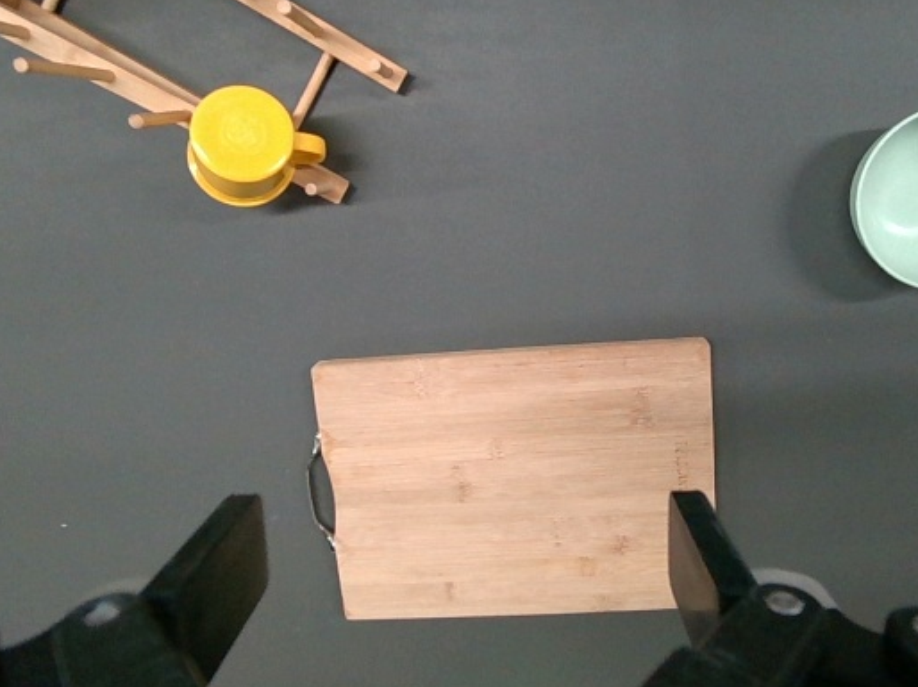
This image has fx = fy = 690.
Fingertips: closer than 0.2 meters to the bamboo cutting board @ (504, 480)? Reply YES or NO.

NO

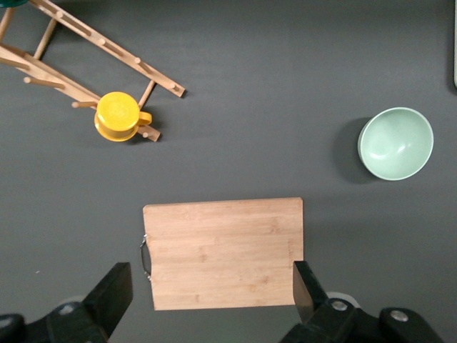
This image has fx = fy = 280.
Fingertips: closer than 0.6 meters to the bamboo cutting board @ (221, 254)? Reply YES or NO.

YES

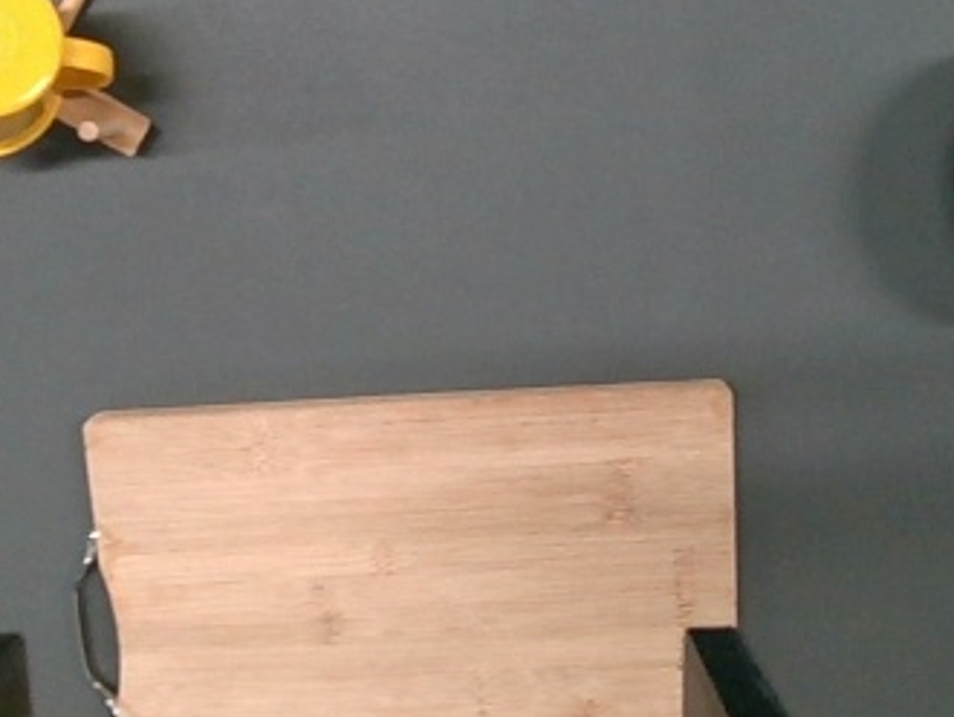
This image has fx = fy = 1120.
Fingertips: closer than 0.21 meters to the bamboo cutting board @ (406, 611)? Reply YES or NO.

NO

